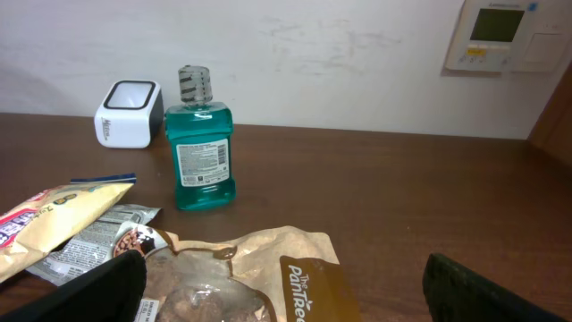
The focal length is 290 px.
Going to the snack packet seen at [50, 217] after the blue bottle seen at [199, 119], would the gripper head right or left?
=> left
Is the gripper's right side, from the camera's view, the side facing the blue bottle seen at [199, 119]?
=> no
If you're looking at the snack packet seen at [50, 217] in the image and want to look at the barcode seen at [221, 147] next, which way do you shift your gaze, right or left?
=> right
